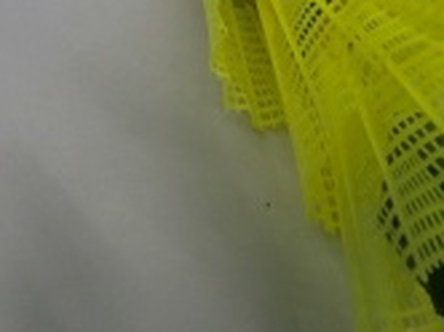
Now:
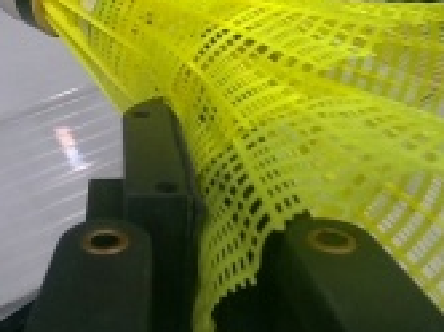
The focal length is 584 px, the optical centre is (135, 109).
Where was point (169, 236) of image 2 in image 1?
on the gripper
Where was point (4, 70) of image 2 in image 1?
out of view
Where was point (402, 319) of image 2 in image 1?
on the gripper
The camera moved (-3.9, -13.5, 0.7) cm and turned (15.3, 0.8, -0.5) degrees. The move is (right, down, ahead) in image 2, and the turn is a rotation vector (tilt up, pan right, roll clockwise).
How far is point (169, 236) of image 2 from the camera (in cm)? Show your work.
In image 1: it moves with the camera, so can't triangulate
Depth by eye ≈ 7.7 cm
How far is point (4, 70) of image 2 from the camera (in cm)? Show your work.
In image 1: out of view, so can't triangulate
Depth by eye ≈ 34.8 cm
